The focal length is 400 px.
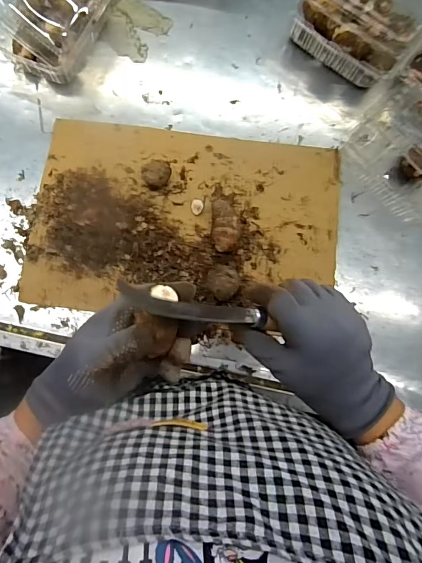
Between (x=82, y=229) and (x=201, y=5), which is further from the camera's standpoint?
(x=201, y=5)

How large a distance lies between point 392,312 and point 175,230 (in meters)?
0.307

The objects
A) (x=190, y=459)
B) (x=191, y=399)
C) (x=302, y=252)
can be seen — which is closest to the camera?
(x=190, y=459)

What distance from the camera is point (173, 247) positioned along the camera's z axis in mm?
540

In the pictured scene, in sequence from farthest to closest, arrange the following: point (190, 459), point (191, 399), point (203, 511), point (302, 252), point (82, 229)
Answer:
1. point (302, 252)
2. point (82, 229)
3. point (191, 399)
4. point (190, 459)
5. point (203, 511)

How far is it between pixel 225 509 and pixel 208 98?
0.525m

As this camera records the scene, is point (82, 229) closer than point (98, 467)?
No

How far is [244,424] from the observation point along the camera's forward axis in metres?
0.307

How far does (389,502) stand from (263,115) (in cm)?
49.7

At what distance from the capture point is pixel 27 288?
19.99 inches

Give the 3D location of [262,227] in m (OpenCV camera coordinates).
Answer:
(0.066, -0.078, 0.567)

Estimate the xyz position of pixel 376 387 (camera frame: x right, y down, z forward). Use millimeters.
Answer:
(130, 83, 363)

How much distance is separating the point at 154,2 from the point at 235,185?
32.4 cm

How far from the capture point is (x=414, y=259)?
1.945 ft

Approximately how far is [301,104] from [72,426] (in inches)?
21.60

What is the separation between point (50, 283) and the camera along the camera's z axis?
511 mm

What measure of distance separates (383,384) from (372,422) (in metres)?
0.033

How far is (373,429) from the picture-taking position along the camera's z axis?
354mm

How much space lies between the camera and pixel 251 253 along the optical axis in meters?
0.561

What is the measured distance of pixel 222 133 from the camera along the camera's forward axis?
581mm

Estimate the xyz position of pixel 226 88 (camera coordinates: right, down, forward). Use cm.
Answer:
(2.1, -29.3, 58.8)

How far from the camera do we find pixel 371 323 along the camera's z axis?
22.84 inches

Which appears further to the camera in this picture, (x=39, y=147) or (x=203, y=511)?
(x=39, y=147)
